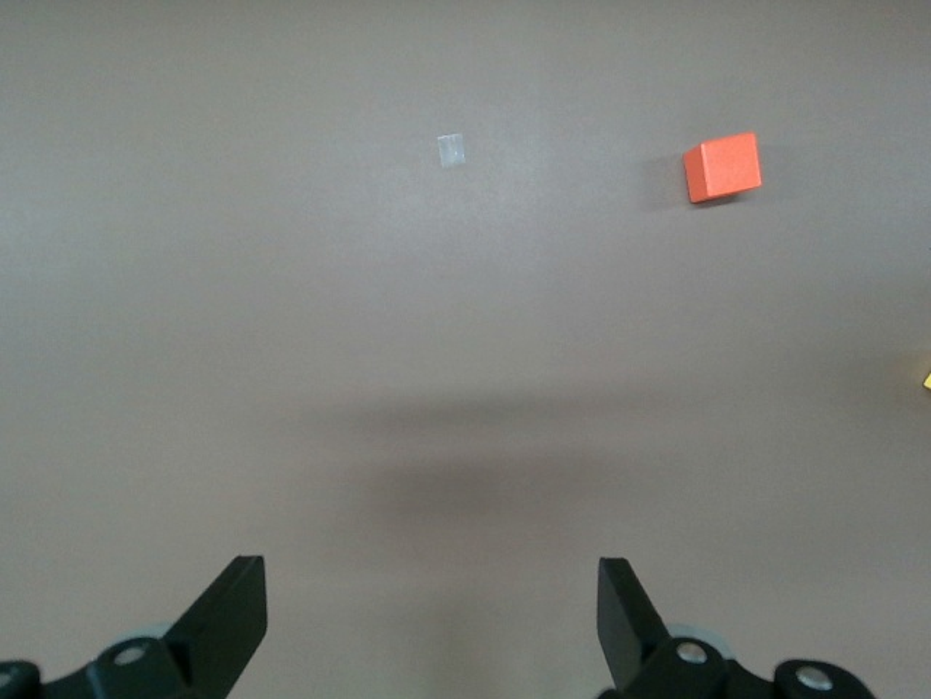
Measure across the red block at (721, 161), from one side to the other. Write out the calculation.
Physical size ≈ 5.1 cm
Edges: (716, 138), (729, 194)
Size in pixels = √((729 − 716)² + (194 − 138)²) = 57 px
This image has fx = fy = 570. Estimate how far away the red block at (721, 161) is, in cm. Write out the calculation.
Depth = focal length × physical size ÷ size in pixels = 570 × 5.1 ÷ 57 = 51.0 cm
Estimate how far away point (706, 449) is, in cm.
59.5
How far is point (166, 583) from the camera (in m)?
0.64
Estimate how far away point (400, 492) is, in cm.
61.2
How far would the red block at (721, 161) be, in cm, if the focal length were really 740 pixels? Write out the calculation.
Depth = focal length × physical size ÷ size in pixels = 740 × 5.1 ÷ 57 = 66.2 cm
